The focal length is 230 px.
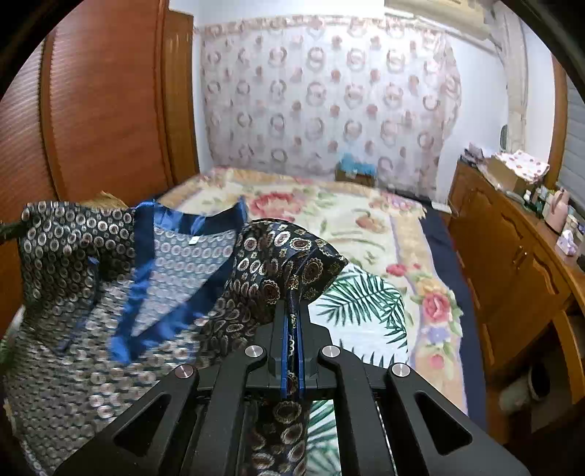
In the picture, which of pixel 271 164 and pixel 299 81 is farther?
pixel 271 164

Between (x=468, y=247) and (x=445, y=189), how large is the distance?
615mm

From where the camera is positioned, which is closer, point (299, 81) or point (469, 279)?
point (469, 279)

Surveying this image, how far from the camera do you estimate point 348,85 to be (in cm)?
138.8

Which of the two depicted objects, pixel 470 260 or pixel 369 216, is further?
pixel 470 260

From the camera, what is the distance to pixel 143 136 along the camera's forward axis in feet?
2.90

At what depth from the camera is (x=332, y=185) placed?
1.26m

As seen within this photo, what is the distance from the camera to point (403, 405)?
0.05 meters

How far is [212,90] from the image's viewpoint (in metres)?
1.62

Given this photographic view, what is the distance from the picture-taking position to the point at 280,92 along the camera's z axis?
1.54 m

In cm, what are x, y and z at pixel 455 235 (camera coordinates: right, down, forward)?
(128.4, -13.4, 150.7)

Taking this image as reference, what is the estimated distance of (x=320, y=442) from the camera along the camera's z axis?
0.16 meters

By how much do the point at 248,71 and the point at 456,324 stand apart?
2.11m

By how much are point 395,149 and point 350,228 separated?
1120 millimetres

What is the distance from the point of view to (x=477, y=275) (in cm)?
112.4

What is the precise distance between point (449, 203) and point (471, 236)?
0.50 metres

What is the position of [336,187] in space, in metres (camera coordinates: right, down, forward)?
(0.251, -0.365, 1.256)

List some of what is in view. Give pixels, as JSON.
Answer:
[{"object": "blue-trimmed neckline", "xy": [210, 225]}]
